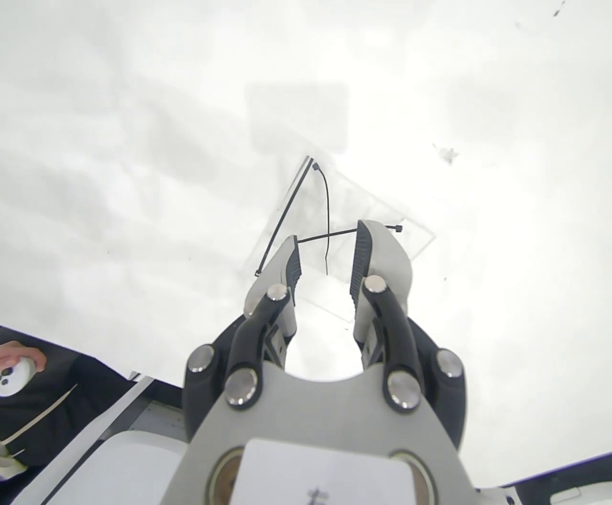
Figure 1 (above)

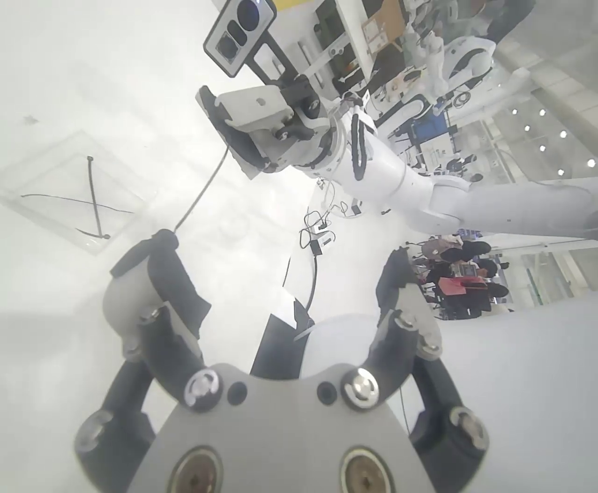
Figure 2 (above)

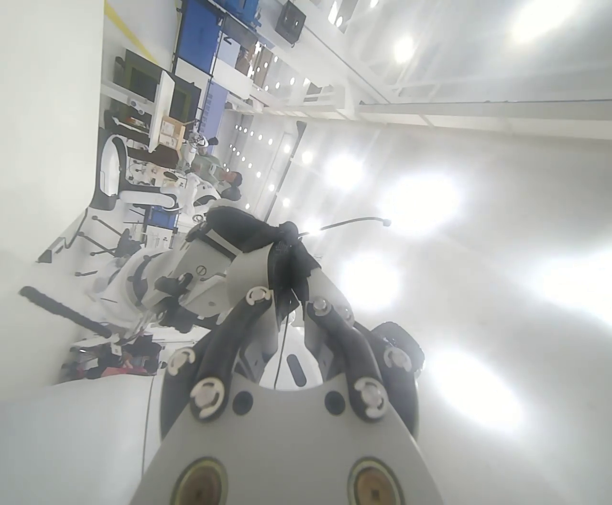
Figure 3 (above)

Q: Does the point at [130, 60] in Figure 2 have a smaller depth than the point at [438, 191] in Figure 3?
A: Yes
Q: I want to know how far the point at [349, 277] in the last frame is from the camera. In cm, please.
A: About 447.5 centimetres
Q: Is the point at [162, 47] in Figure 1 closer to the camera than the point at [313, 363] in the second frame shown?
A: Yes
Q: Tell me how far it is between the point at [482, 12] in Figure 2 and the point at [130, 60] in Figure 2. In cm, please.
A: About 301.2 centimetres
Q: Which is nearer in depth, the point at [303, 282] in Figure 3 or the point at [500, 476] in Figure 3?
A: The point at [303, 282] in Figure 3
